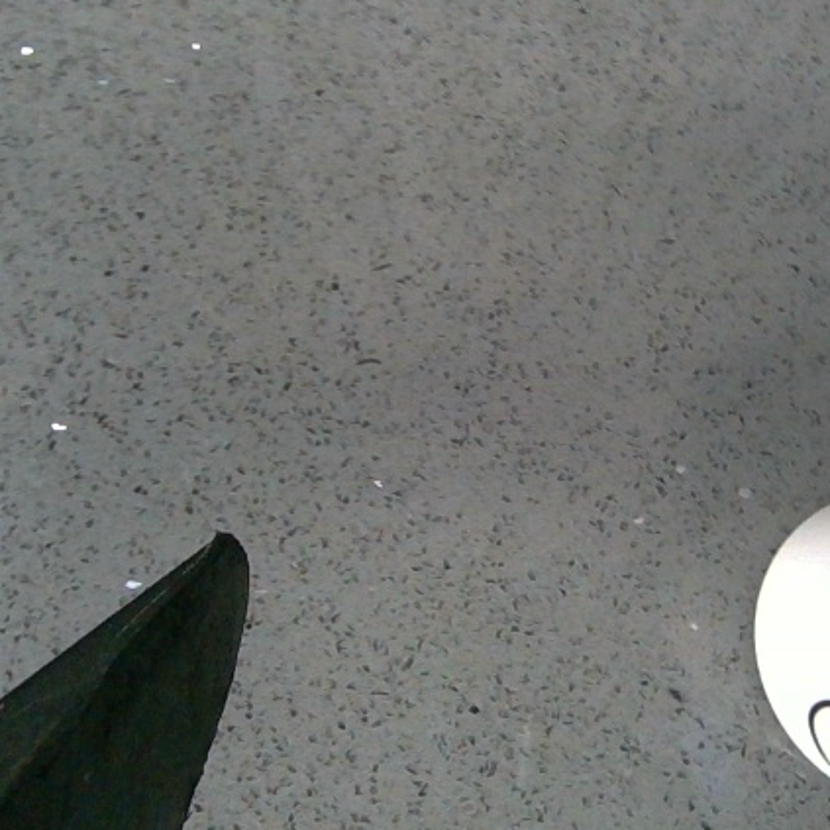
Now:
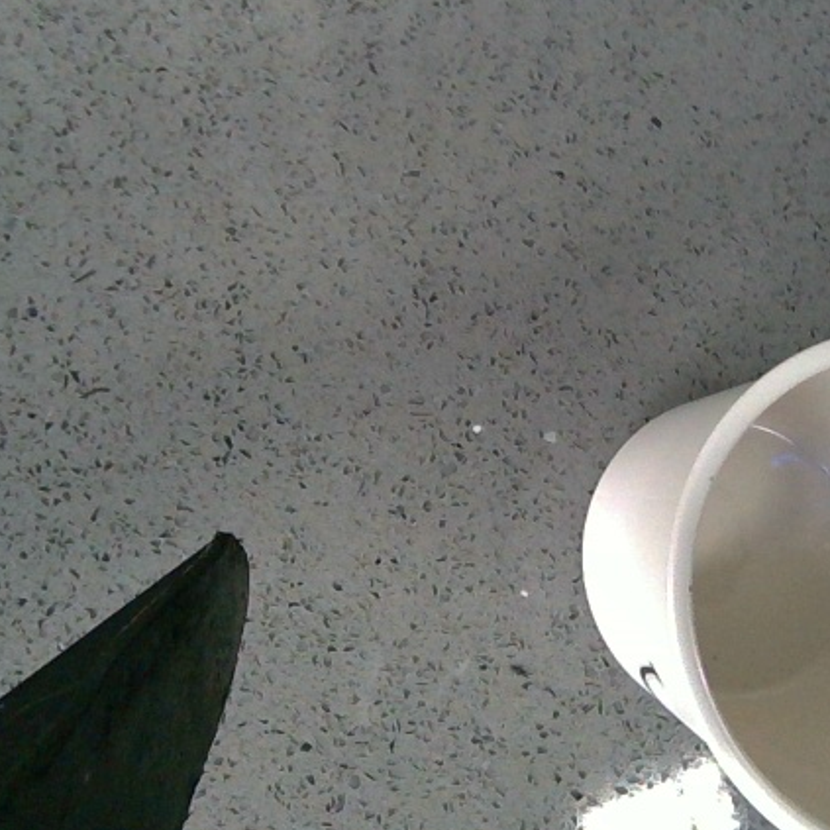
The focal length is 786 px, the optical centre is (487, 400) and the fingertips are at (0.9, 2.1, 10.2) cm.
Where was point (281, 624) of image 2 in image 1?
[476, 597]
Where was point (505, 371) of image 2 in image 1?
[715, 426]
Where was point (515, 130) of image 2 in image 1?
[762, 223]
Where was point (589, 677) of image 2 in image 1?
[738, 720]
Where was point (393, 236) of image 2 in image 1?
[641, 289]
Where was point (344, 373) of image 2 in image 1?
[573, 394]
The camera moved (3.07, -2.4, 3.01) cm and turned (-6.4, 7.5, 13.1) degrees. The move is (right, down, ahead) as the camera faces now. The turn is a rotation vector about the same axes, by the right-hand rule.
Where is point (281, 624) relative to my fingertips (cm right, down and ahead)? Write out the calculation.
In image 1: (476, 597)
Lens distortion: small
With the camera's turn undone = (476, 597) rotated by (6.4, -7.5, -13.1) degrees = (409, 517)
Disparity in x = 409 − 281 = 128 px
Pixels from centre = 409 − 487 = -78 px
Depth = (focal length × move right − pixels from centre × move ahead) / disparity = (786 × 3.07 − (-78) × 3.01) / 128 = (2413.02 − (-234.78)) / 128 = 2647.8 / 128 = 20.7 cm
Right of the camera = (x − centre x) × depth / focal length = (281 − 487) × 20.7 / 786 = -5.4 cm
Down from the camera = (y − centre y) × depth / focal length = (624 − 400) × 20.7 / 786 = 5.9 cm
From the fingertips = (right, down, depth) − fingertips = (-5.4, 5.9, 20.7) − (0.9, 2.1, 10.2) = (-6.3, 3.8, 10.5) cm
Between the fingers? no
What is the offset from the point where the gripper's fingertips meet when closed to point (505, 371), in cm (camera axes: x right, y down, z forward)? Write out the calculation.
In image 1: (715, 426)
Lens distortion: small
With the camera's turn undone = (715, 426) rotated by (6.4, -7.5, -13.1) degrees = (599, 299)
Disparity in x = 599 − 505 = 94 px
Pixels from centre = 599 − 487 = 112 px
Depth = (focal length × move right − pixels from centre × move ahead) / disparity = (786 × 3.07 − 112 × 3.01) / 94 = (2413.02 − 337.12) / 94 = 2075.9 / 94 = 22.1 cm
Right of the camera = (x − centre x) × depth / focal length = (505 − 487) × 22.1 / 786 = 0.5 cm
Down from the camera = (y − centre y) × depth / focal length = (371 − 400) × 22.1 / 786 = -0.8 cm
From the fingertips = (right, down, depth) − fingertips = (0.5, -0.8, 22.1) − (0.9, 2.1, 10.2) = (-0.4, -2.9, 11.9) cm
Between the fingers? no
